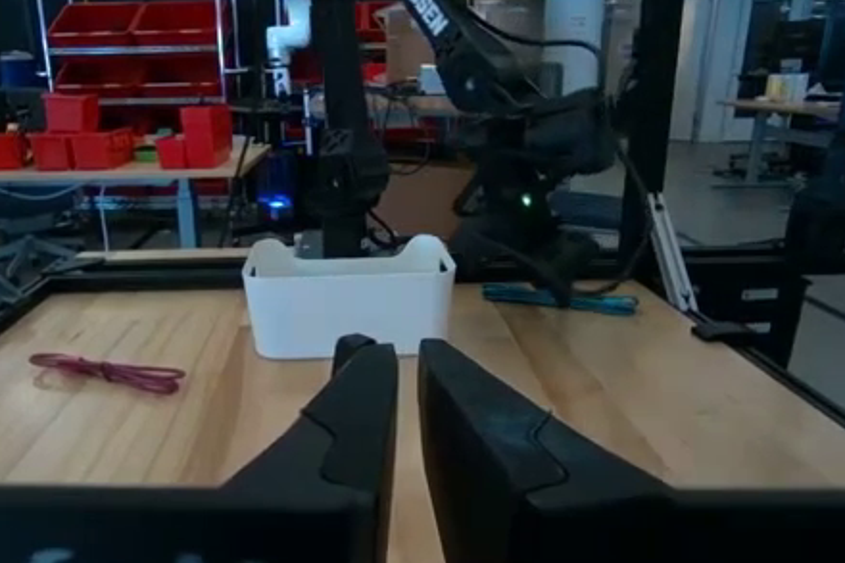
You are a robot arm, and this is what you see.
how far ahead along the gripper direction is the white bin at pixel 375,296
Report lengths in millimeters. 414
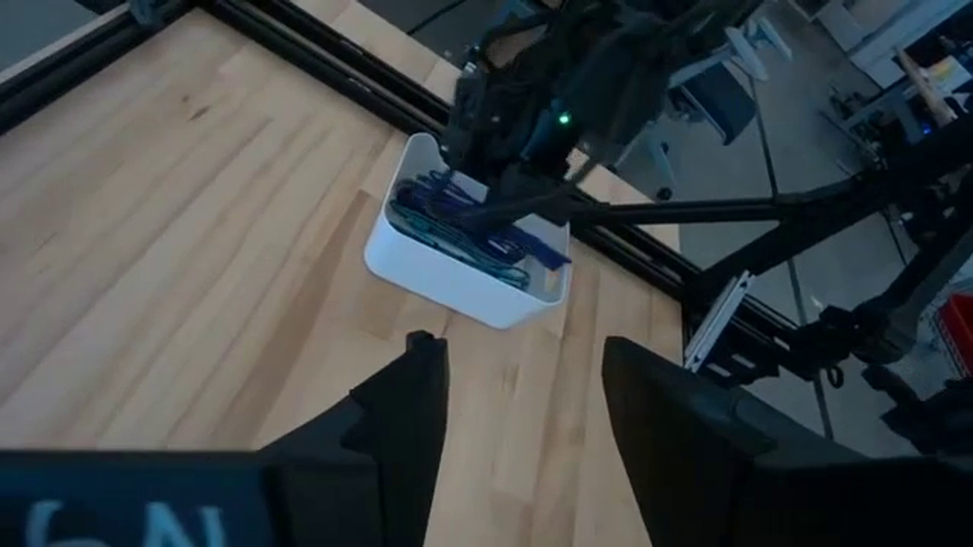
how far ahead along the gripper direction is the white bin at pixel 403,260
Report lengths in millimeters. 334
